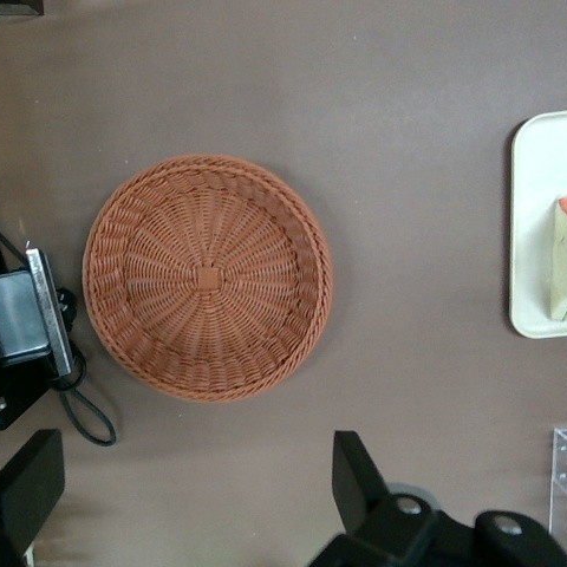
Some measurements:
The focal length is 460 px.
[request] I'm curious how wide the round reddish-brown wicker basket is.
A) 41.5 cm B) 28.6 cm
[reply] B) 28.6 cm
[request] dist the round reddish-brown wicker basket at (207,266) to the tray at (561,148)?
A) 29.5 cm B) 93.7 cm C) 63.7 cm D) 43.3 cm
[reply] D) 43.3 cm
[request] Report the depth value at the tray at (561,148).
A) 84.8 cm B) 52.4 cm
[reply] B) 52.4 cm
